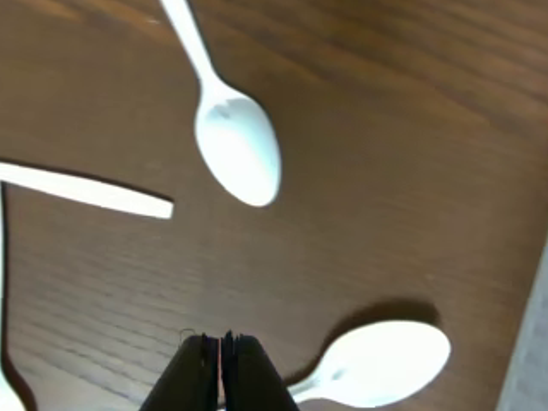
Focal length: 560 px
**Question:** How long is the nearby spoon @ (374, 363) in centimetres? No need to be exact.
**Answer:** 6

